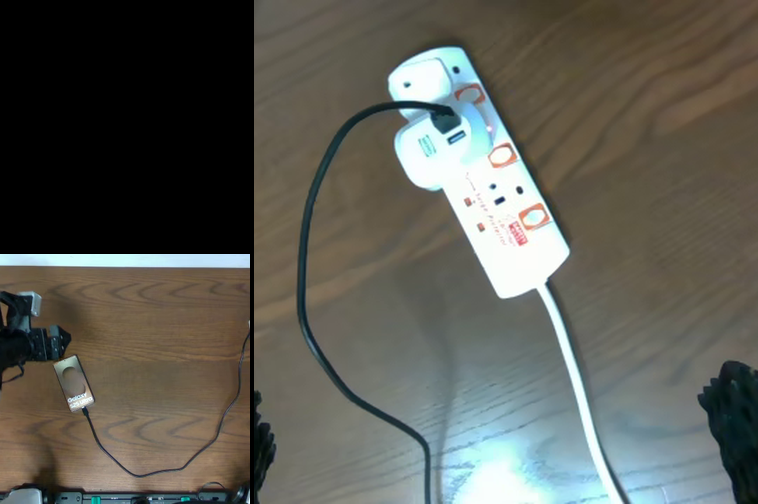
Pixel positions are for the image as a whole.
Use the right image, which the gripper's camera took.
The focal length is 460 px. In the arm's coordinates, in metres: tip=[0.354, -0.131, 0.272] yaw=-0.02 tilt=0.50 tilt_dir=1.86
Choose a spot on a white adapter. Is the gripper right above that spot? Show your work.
White adapter: pixel (427, 151)
Where the gripper would land: (525, 309)
Error right in the picture ≈ -0.067 m
Error up in the picture ≈ 0.116 m
Picture right, in the arm's axes = (cos(yaw), sin(yaw)) = (cos(-0.02), sin(-0.02)) = (1.000, -0.020)
Picture up, in the arm's axes = (-sin(yaw), cos(yaw)) = (0.020, 1.000)
Move = error right × picture right + error up × picture up = -0.067 × (1.000, -0.020) + 0.116 × (0.020, 1.000) = (-0.065, 0.117) m
New position = tip + move = (0.354, -0.131) + (-0.065, 0.117) = (0.289, -0.014) m
Distance to move = √((-0.065)² + 0.117²) = 0.134 m
Lined up (within 0.02 m)? 0.134 ≥ 0.02, so no
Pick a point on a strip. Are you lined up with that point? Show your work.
Strip: pixel (485, 189)
Where the gripper would land: (525, 309)
Error right in the picture ≈ -0.029 m
Error up in the picture ≈ 0.093 m
Picture right, in the arm's axes = (cos(yaw), sin(yaw)) = (cos(-0.02), sin(-0.02)) = (1.000, -0.020)
Picture up, in the arm's axes = (-sin(yaw), cos(yaw)) = (0.020, 1.000)
Move = error right × picture right + error up × picture up = -0.029 × (1.000, -0.020) + 0.093 × (0.020, 1.000) = (-0.027, 0.094) m
New position = tip + move = (0.354, -0.131) + (-0.027, 0.094) = (0.327, -0.037) m
Distance to move = √((-0.027)² + 0.094²) = 0.098 m
Lined up (within 0.02 m)? 0.098 ≥ 0.02, so no
